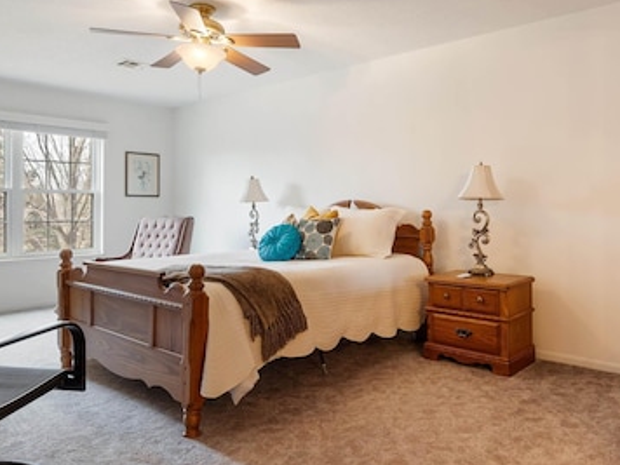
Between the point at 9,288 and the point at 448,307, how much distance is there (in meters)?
4.50

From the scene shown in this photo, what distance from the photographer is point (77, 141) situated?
6.07 meters

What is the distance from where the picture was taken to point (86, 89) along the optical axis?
5.75 m

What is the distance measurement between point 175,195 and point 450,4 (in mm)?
4612

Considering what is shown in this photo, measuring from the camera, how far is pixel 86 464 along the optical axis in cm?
229

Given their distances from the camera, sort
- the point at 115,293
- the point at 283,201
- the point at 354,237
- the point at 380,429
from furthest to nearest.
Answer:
1. the point at 283,201
2. the point at 354,237
3. the point at 115,293
4. the point at 380,429

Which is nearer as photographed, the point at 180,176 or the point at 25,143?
the point at 25,143

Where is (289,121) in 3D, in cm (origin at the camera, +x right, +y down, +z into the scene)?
(-19, -117, 527)

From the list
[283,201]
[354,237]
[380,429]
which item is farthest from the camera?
[283,201]

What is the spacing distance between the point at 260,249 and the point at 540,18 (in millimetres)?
2695

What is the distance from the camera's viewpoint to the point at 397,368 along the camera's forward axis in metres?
3.46

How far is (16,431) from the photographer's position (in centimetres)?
263

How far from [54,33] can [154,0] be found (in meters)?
1.18

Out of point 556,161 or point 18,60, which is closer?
point 556,161

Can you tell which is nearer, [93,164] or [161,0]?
[161,0]

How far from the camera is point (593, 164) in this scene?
3253 mm

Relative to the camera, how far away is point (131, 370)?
2.96m

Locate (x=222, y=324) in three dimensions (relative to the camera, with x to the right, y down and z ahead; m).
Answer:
(-0.42, 0.44, 2.55)

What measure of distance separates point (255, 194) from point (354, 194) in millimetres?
1162

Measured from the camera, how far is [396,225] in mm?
4111

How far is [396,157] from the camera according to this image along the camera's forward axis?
4366 millimetres

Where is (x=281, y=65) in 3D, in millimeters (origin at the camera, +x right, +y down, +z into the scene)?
(-258, -1579, 4707)

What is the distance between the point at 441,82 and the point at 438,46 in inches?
12.0
